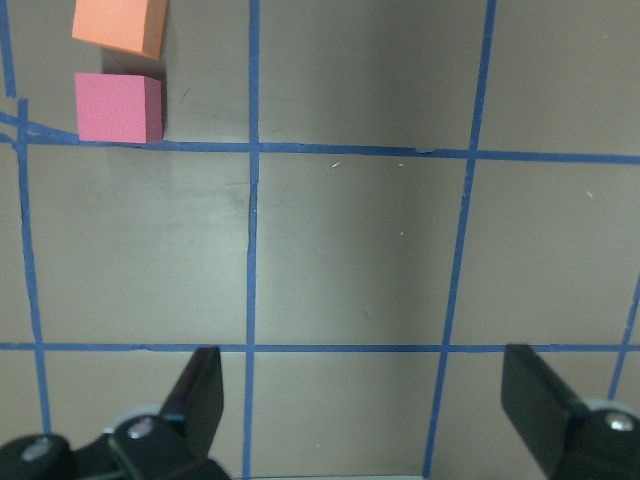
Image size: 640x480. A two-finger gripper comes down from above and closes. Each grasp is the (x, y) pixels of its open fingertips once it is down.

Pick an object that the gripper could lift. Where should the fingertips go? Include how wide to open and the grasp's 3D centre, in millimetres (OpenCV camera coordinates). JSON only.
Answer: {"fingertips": [[111, 63], [126, 153]], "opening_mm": 84, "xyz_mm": [-199, -125, 447]}

